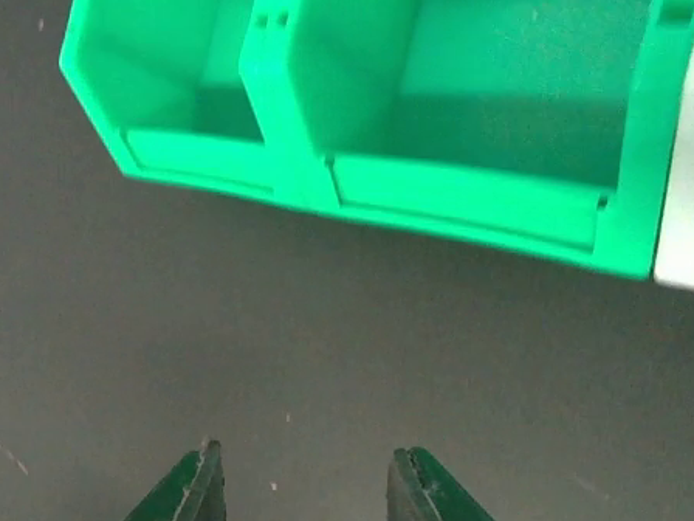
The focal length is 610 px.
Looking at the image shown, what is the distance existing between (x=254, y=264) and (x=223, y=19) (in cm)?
13.3

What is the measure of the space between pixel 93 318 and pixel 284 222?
14.6 centimetres

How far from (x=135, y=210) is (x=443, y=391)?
0.206 m

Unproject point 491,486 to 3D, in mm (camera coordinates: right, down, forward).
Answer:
(53, 83, 227)

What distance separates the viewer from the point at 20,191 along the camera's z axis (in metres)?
0.404

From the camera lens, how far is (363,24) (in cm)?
22.7

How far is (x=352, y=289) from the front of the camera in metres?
0.265

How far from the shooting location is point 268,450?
277 mm

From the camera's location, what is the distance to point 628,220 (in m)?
0.172

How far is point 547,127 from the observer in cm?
22.9

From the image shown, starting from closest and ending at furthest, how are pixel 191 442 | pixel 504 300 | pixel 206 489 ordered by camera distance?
1. pixel 206 489
2. pixel 504 300
3. pixel 191 442

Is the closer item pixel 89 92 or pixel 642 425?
pixel 642 425

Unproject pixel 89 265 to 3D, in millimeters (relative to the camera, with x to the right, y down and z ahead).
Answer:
(-157, 3, 356)

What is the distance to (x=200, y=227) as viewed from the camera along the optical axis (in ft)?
1.032

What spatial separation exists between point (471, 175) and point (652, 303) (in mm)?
75

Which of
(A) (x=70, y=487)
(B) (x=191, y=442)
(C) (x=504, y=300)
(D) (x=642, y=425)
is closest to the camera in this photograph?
(D) (x=642, y=425)

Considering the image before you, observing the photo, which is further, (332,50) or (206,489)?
(332,50)

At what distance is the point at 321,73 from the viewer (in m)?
0.212

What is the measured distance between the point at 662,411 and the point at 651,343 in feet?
0.072

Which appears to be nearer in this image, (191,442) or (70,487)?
(191,442)

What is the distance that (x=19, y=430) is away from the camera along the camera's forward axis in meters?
0.374

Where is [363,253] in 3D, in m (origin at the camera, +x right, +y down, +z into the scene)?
(0.007, -0.003, 0.265)

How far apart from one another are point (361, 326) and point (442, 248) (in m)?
0.048
